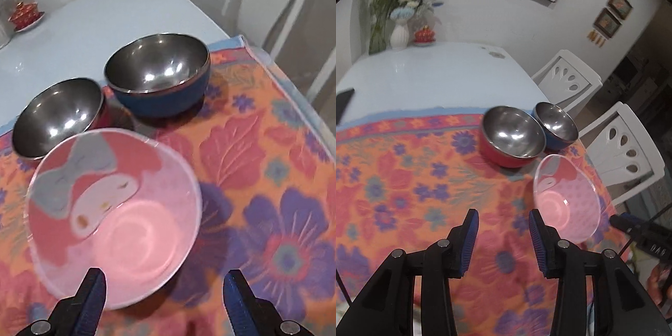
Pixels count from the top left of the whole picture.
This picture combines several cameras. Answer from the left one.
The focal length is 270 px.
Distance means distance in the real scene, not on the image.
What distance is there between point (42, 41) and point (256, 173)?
654 mm

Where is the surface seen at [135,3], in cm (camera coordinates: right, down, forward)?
(-8.0, -43.7, 60.8)

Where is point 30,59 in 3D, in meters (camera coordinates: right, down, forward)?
(-0.331, -0.280, 0.563)

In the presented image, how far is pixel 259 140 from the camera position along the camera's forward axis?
10.63 inches

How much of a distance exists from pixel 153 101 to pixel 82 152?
0.089 m

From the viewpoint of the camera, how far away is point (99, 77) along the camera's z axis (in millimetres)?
419

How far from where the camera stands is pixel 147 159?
0.742ft

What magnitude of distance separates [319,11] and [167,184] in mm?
584

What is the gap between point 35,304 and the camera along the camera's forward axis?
0.725 ft

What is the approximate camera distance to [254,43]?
695 millimetres

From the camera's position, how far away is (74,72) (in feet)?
1.478

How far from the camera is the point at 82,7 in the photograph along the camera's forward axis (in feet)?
2.283

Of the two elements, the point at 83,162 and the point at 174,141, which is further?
the point at 174,141

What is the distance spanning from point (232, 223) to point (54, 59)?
1.654 ft

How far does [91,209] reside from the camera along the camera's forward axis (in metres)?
0.247

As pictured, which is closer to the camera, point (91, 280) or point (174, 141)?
point (91, 280)

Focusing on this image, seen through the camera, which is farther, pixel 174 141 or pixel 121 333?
pixel 174 141

